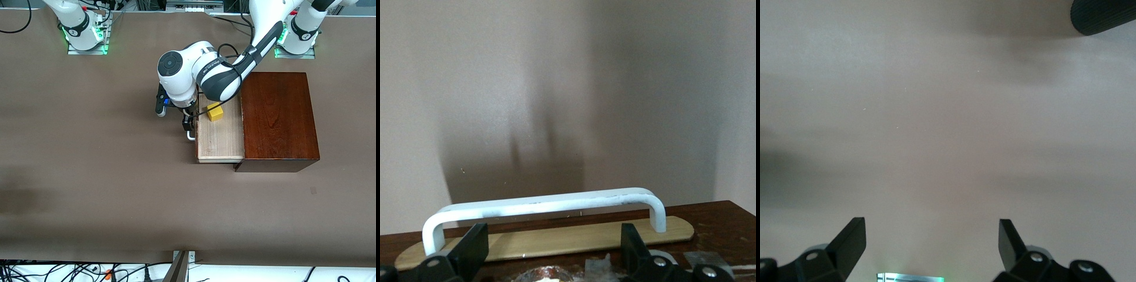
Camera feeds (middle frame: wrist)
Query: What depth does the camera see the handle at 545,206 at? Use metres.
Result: 0.154 metres
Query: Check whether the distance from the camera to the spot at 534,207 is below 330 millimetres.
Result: yes
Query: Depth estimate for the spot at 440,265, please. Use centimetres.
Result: 10.4 centimetres
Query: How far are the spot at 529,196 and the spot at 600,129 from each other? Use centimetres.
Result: 12.8 centimetres
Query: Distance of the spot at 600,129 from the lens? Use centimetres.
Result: 28.4 centimetres
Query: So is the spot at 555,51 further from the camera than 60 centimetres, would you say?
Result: no
